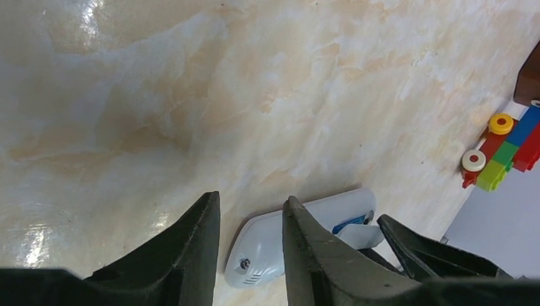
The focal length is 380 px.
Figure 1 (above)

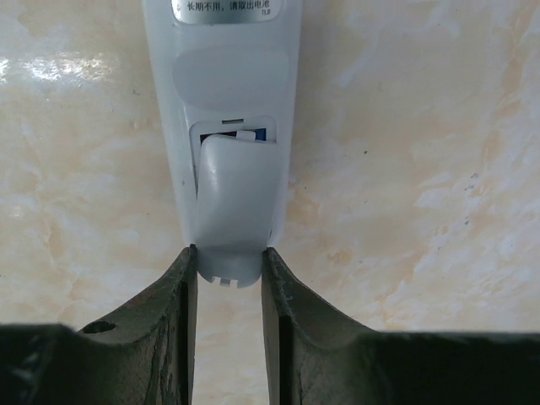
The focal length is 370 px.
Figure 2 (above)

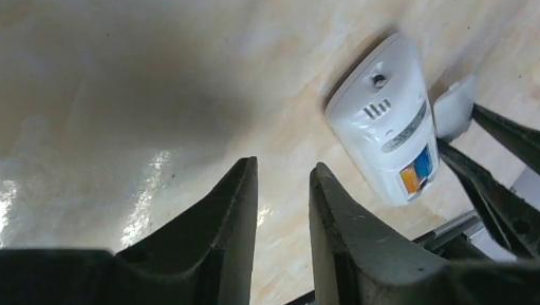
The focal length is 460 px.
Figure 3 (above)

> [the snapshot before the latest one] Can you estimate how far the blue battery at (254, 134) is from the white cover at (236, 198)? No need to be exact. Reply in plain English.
Looks like 23 millimeters.
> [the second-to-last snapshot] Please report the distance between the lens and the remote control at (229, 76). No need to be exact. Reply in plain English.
102 millimeters.
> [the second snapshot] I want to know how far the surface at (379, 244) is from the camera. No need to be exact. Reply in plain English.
Close to 206 millimeters.
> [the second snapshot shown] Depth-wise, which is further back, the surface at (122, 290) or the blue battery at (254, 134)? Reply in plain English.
Looks like the surface at (122, 290).
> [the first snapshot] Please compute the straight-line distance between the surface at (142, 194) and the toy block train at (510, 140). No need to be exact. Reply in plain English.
The distance is about 533 millimeters.
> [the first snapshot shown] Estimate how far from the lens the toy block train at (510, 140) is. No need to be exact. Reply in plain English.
Around 526 millimeters.
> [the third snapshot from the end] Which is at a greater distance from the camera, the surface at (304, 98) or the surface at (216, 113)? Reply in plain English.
The surface at (304, 98) lies farther out.
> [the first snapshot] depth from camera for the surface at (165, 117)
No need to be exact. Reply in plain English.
132 millimeters from the camera.
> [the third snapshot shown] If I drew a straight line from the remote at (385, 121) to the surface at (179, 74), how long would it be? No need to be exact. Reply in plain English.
The distance is about 95 millimeters.
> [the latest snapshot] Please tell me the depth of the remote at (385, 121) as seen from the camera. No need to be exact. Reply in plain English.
Roughly 182 millimeters.
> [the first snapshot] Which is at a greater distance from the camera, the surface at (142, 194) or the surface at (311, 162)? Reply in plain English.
The surface at (311, 162) is the farther one.
